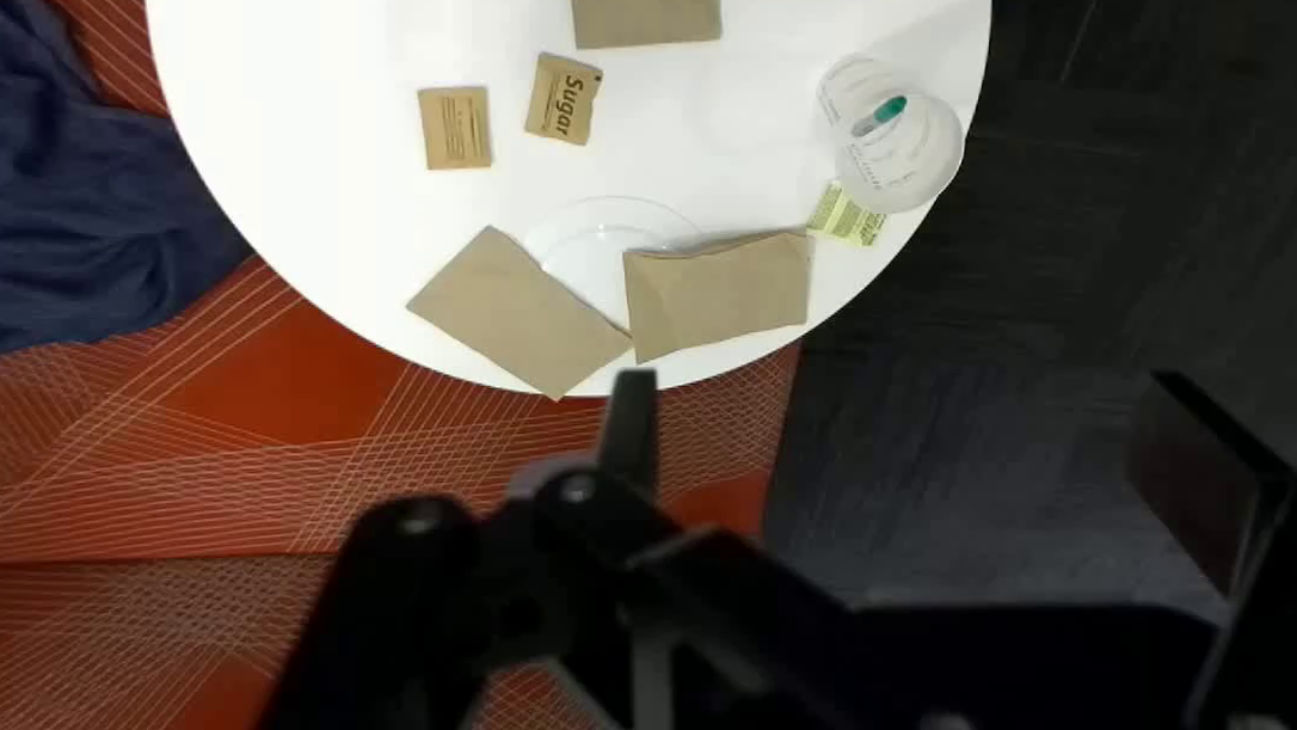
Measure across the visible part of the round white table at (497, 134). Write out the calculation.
True size: about 56.6 cm
Edge pixels: (182, 134), (966, 134)
Apparent size = 966 - 182 = 784 px
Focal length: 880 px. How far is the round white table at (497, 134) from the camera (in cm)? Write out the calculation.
Distance = focal length * true size / apparent size = 880 * 56.6 / 784 = 63.5 cm
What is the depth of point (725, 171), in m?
0.715
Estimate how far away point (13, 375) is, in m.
1.010
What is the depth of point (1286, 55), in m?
1.594
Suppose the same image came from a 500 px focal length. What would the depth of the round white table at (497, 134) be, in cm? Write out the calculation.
Distance = focal length * true size / apparent size = 500 * 56.6 / 784 = 36.1 cm
